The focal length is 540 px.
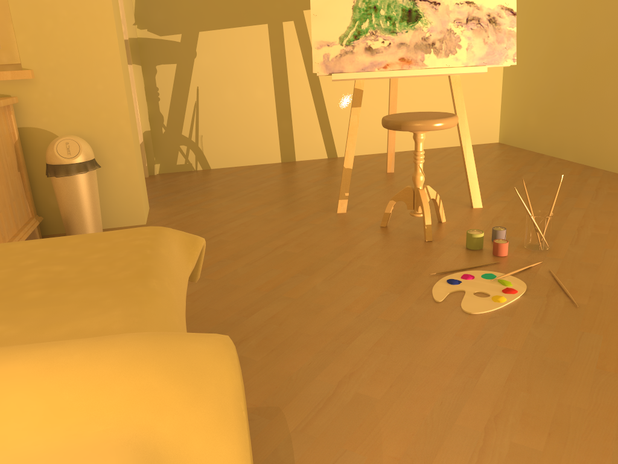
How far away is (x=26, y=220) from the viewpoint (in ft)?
8.67

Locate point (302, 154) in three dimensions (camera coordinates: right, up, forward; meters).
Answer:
(-0.05, 0.64, 4.47)

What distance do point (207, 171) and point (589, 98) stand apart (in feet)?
9.27

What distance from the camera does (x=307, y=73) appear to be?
428 centimetres

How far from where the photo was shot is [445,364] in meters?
1.51

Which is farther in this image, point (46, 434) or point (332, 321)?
point (332, 321)

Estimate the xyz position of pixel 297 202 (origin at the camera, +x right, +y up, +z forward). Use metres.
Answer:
(-0.07, 0.18, 3.23)

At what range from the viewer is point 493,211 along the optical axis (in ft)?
9.35

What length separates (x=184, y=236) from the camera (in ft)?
4.80

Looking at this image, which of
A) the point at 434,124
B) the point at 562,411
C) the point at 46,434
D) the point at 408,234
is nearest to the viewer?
the point at 46,434

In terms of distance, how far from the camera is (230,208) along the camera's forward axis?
317 centimetres

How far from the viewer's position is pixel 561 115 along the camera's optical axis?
3978 mm

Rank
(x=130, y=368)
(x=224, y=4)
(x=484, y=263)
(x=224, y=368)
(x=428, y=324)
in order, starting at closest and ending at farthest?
(x=130, y=368) < (x=224, y=368) < (x=428, y=324) < (x=484, y=263) < (x=224, y=4)

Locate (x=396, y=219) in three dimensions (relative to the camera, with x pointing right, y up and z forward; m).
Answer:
(0.46, 0.07, 2.82)

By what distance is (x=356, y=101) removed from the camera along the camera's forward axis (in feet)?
9.45

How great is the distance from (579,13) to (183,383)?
3.98m

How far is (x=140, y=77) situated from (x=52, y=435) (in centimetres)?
375

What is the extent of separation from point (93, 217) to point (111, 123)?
506 mm

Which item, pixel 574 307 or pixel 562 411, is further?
pixel 574 307

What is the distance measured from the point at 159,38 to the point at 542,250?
3089 millimetres

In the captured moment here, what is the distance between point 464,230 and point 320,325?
3.74 ft

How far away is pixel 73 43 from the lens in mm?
2611
